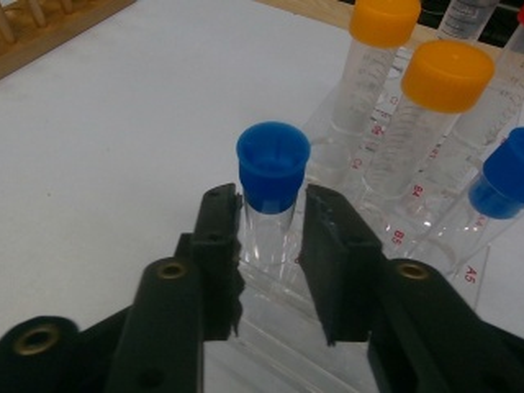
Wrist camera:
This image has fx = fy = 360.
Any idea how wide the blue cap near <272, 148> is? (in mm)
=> Looks like 12mm.
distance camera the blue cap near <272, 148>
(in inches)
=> That's 3in.
